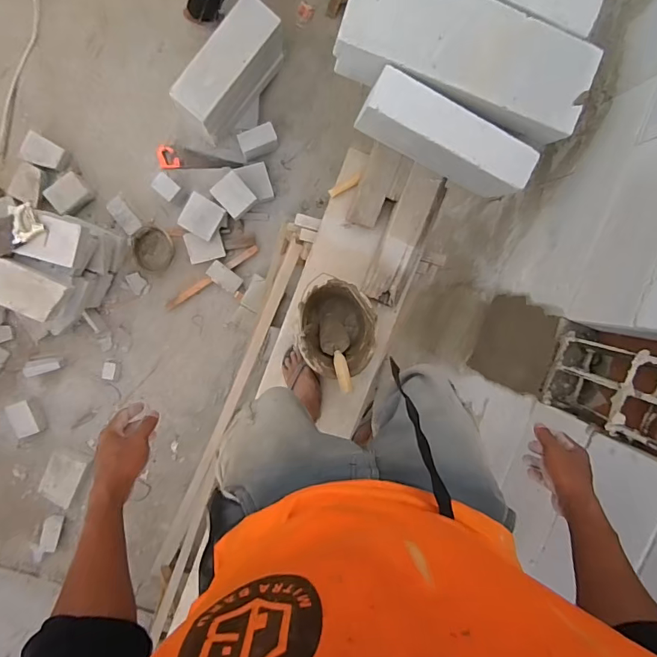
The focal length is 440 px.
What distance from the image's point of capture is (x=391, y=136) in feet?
3.988

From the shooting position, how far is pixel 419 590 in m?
0.271

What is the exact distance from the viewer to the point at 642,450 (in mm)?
784

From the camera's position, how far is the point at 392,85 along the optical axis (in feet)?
3.317

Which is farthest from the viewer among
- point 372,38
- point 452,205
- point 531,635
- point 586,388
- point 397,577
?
point 452,205

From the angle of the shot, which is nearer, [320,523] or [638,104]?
[320,523]

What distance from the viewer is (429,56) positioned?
1003 millimetres

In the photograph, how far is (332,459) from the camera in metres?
0.653

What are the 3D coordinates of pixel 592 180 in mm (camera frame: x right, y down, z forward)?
(705, -394, 1171)

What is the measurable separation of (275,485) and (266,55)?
94.65 inches

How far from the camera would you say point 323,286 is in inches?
46.62

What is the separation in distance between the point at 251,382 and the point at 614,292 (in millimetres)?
1257

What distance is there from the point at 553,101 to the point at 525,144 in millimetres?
122

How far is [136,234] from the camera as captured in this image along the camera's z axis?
2.601m

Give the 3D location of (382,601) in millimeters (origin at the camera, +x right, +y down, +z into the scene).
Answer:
(31, 156, 251)

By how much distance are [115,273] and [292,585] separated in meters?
2.713

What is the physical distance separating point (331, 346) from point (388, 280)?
0.259 meters

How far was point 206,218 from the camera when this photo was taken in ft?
8.242

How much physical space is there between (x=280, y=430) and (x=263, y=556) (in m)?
0.381

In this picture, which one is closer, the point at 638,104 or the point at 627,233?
the point at 627,233

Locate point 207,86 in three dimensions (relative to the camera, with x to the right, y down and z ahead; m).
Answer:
(-0.598, -1.197, 2.177)

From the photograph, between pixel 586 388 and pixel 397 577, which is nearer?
pixel 397 577

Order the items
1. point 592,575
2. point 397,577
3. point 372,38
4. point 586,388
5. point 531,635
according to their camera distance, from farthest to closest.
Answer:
point 586,388 → point 372,38 → point 592,575 → point 397,577 → point 531,635
